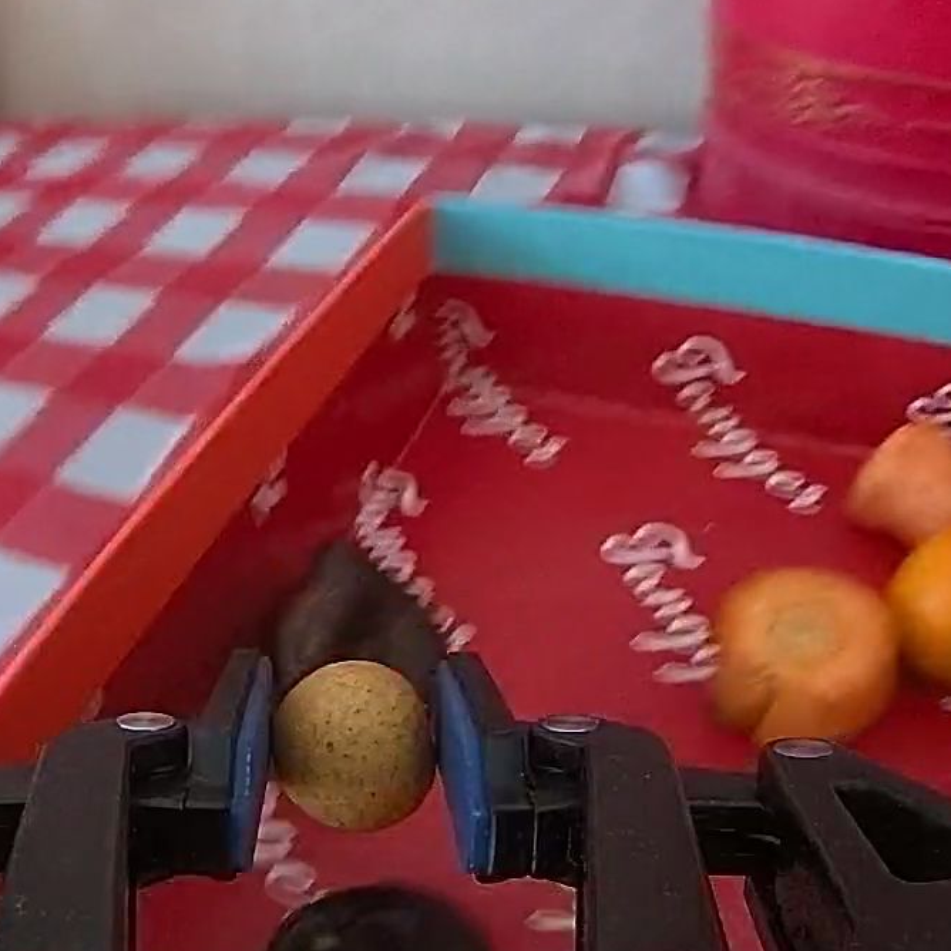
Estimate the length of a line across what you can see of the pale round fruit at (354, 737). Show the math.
Physical size ≈ 2.2 cm
Edge pixels: (354, 661), (354, 829)
Apparent size = 829 - 661 = 168 px
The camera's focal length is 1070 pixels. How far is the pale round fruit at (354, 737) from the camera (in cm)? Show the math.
Depth = focal length × physical size / apparent size = 1070 × 2.2 / 168 = 14.0 cm
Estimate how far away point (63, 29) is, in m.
0.547
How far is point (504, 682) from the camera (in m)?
0.210
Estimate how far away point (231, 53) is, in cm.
51.7
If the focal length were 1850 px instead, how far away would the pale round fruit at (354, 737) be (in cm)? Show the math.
Depth = focal length × physical size / apparent size = 1850 × 2.2 / 168 = 24.2 cm
